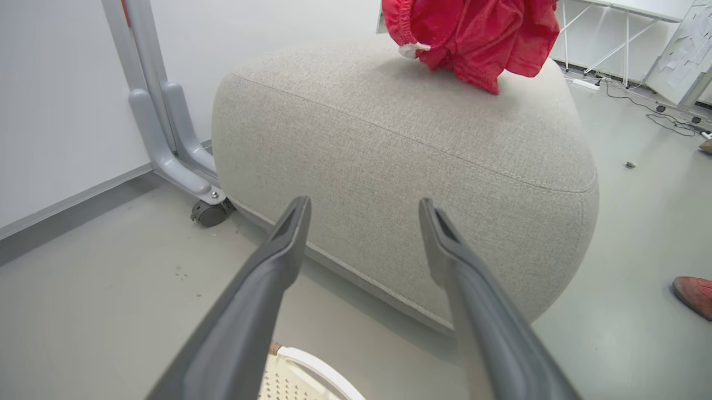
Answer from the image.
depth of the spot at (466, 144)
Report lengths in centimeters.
Around 31.5 cm
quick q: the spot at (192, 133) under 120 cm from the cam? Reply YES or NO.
YES
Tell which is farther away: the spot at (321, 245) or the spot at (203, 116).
The spot at (203, 116)
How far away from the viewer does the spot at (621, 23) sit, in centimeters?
Around 202.1 cm
